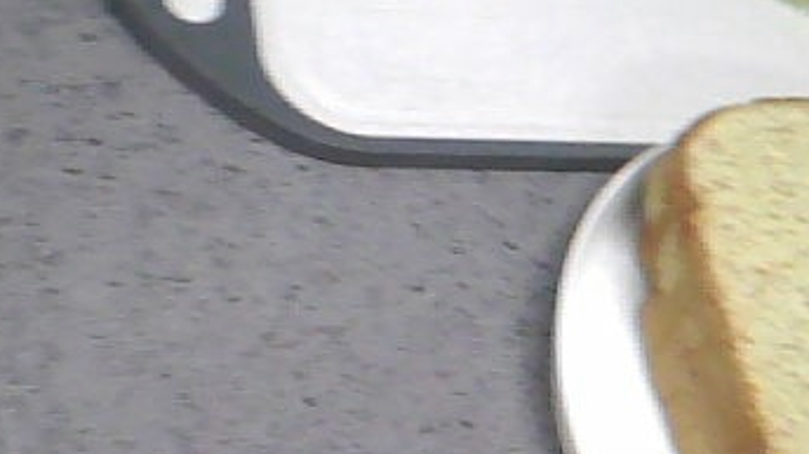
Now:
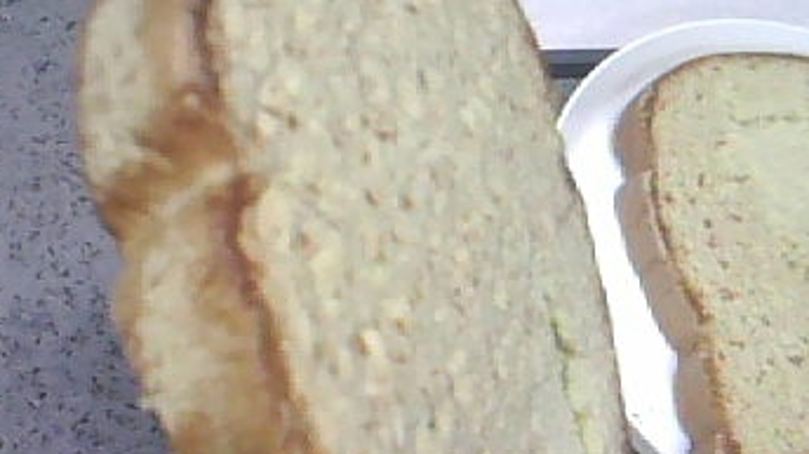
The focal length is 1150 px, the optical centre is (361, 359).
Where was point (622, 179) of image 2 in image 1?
[646, 290]
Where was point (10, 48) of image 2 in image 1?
out of view
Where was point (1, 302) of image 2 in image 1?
out of view
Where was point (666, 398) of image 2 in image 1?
out of view
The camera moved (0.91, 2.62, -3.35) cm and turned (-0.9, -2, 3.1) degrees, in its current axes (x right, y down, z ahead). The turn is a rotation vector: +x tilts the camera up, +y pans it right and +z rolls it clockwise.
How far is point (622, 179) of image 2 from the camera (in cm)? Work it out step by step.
In image 1: (646, 290)
Lens distortion: small
Corrected for the turn = (646, 290) rotated by (0.9, 2, -3.1) degrees = (685, 255)
Shift in y = 255 − 179 = 76 px
Pixels from centre = 255 − 359 = -104 px
Depth = (focal length × move down − pixels from centre × move ahead) ÷ shift = (1150 × 2.62 − (-104) × (-3.35)) ÷ 76 = (3013 − 348.4) ÷ 76 = 2664.6 ÷ 76 = 35.1 cm
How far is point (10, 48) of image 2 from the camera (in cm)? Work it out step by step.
In image 1: out of view, so can't triangulate
Depth ≈ 32.8 cm
